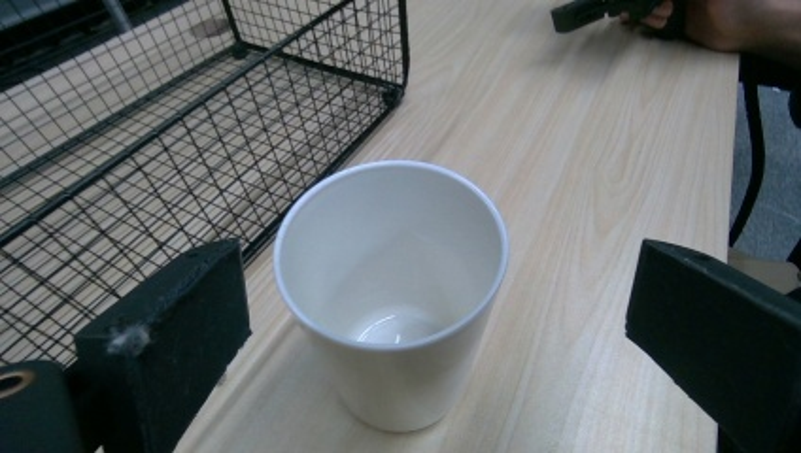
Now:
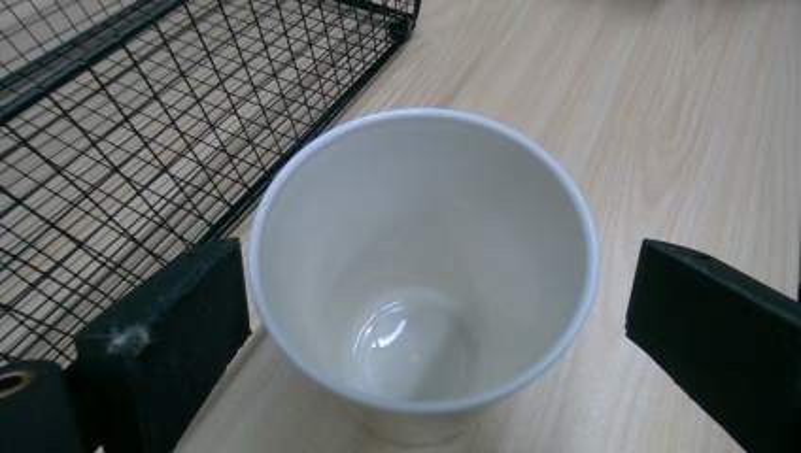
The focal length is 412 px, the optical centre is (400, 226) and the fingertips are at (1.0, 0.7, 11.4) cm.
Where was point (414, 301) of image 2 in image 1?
[400, 315]
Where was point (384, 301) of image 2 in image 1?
[376, 315]
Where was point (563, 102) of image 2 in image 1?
[529, 154]
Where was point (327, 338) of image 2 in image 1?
[330, 339]
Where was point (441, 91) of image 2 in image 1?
[426, 147]
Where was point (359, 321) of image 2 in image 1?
[357, 332]
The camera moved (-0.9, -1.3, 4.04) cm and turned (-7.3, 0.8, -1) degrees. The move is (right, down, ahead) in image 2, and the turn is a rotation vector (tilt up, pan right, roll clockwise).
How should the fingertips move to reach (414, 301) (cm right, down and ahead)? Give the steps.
Same point in image 1: (400, 315)
Lens distortion: small
With the camera's turn undone = (400, 315) rotated by (7.3, -0.8, 1) degrees = (393, 261)
Shift in y = 261 − 301 = -40 px
Pixels from centre = 261 − 226 = 35 px
Depth = (focal length × move down − pixels from centre × move ahead) / shift = (412 × (-1.3) − 35 × 4.04) / (-40) = (-535.6 − 141.4) / (-40) = -677 / (-40) = 16.9 cm
Right of the camera = (x − centre x) × depth / focal length = (414 − 400) × 16.9 / 412 = 0.6 cm
Down from the camera = (y − centre y) × depth / focal length = (301 − 226) × 16.9 / 412 = 3.1 cm
Offset = (right, down, depth) − fingertips = (0.6, 3.1, 16.9) − (1.0, 0.7, 11.4) = (-0.4, 2.4, 5.5) cm
Would the fingertips close on that exact spot? no
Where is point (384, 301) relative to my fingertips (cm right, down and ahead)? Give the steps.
Same point in image 1: (376, 315)
Lens distortion: small
With the camera's turn undone = (376, 315) rotated by (7.3, -0.8, 1) degrees = (370, 261)
Shift in y = 261 − 301 = -40 px
Pixels from centre = 261 − 226 = 35 px
Depth = (focal length × move down − pixels from centre × move ahead) / shift = (412 × (-1.3) − 35 × 4.04) / (-40) = (-535.6 − 141.4) / (-40) = -677 / (-40) = 16.9 cm
Right of the camera = (x − centre x) × depth / focal length = (384 − 400) × 16.9 / 412 = -0.7 cm
Down from the camera = (y − centre y) × depth / focal length = (301 − 226) × 16.9 / 412 = 3.1 cm
Offset = (right, down, depth) − fingertips = (-0.7, 3.1, 16.9) − (1.0, 0.7, 11.4) = (-1.7, 2.4, 5.5) cm
Would the fingertips close on that exact spot? no
